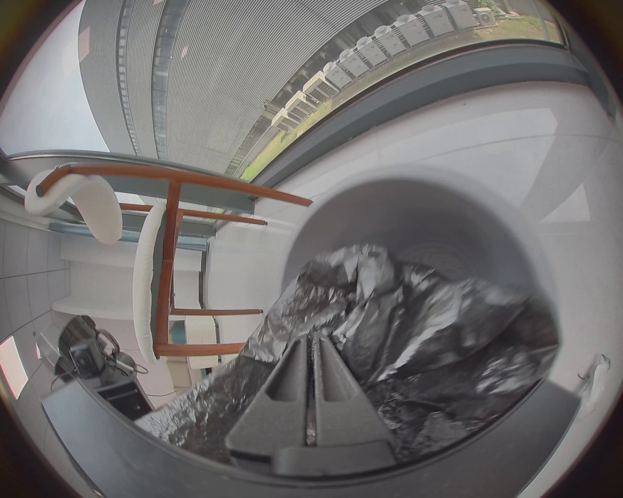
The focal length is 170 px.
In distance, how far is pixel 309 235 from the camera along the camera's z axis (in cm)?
16.7

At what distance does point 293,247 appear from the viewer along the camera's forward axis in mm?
170

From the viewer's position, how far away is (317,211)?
0.502 ft

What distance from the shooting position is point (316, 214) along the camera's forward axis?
155 mm

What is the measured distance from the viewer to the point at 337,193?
0.143 metres
